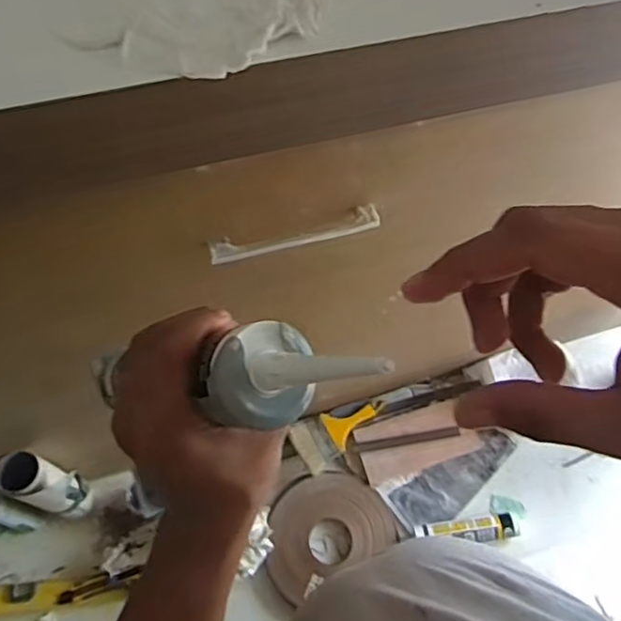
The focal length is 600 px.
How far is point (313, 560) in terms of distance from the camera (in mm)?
1206

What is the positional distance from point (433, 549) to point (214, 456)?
235 mm

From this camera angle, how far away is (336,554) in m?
1.209

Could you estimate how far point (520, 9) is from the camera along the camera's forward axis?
24.40 inches

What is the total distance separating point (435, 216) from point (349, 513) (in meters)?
0.716

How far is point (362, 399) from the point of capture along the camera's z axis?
4.321 ft

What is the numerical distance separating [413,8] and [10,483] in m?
0.918

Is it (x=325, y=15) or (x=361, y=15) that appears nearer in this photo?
(x=325, y=15)

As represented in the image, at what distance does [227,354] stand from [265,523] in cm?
95.8

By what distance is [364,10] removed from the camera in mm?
680

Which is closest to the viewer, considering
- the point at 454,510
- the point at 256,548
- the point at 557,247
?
the point at 557,247

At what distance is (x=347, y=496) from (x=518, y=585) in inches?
33.69

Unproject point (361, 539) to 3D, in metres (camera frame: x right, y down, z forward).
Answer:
(0.104, 0.454, 1.216)

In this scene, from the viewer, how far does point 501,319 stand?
9.03 inches

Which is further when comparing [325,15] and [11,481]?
[11,481]

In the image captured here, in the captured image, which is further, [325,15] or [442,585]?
[442,585]

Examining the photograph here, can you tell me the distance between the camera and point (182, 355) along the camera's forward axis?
0.306 metres

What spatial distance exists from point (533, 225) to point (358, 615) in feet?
1.061

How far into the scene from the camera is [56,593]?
117.4 centimetres

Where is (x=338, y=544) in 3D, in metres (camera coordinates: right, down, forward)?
(0.059, 0.462, 1.215)

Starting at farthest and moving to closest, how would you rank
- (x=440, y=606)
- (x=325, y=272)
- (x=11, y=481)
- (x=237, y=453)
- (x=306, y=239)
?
(x=11, y=481), (x=325, y=272), (x=306, y=239), (x=440, y=606), (x=237, y=453)

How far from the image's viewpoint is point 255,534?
3.738ft

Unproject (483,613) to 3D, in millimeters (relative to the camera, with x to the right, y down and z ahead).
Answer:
(104, 181, 362)
